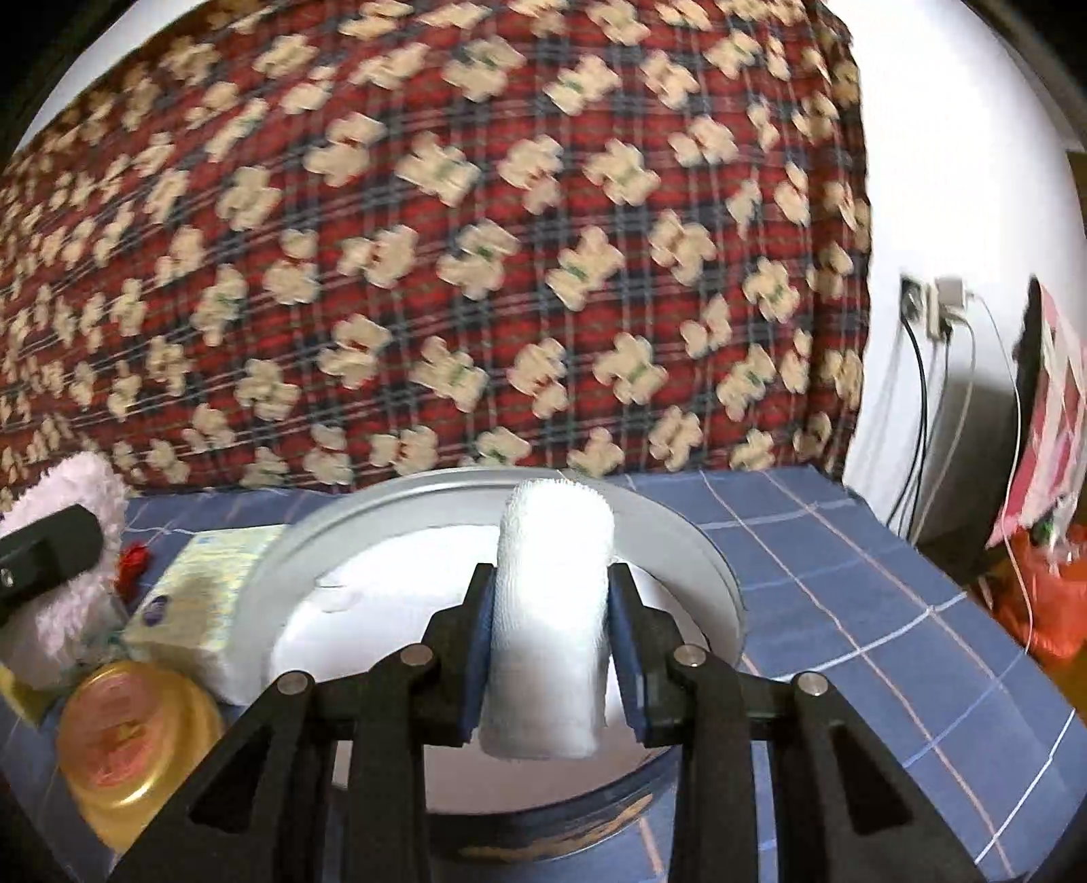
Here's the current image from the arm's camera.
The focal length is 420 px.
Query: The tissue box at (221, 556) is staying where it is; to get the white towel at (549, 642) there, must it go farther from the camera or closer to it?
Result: farther
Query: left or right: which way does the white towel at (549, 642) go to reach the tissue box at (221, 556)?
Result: left
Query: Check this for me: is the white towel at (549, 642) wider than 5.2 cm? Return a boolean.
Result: False
